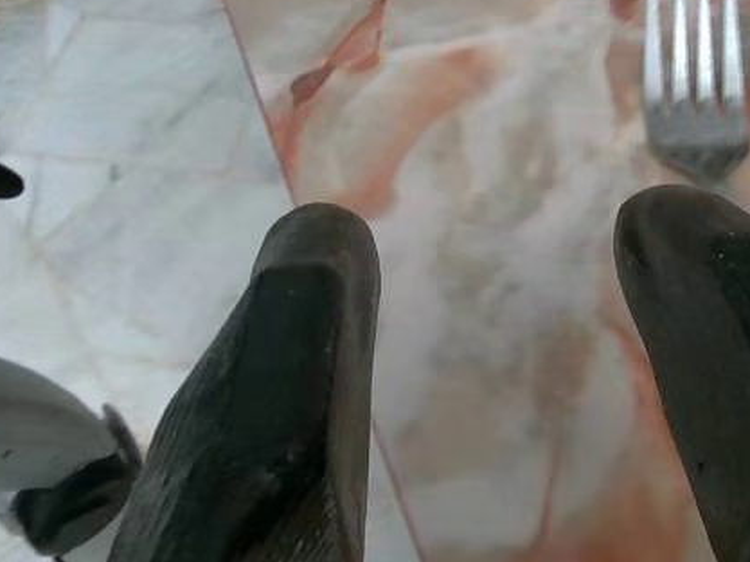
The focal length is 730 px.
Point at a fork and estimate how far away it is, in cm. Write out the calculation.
Position in the image: (696, 128)
Edges: (643, 84), (744, 75)
Size in pixels = √((744 - 643)² + (84 - 75)²) = 101 px
Real size ≈ 2.4 cm
Distance from the camera = focal length · real size / size in pixels = 730 · 2.4 / 101 = 17.3 cm
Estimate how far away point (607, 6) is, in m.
0.206
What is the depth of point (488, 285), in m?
0.163
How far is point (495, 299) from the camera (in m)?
0.160
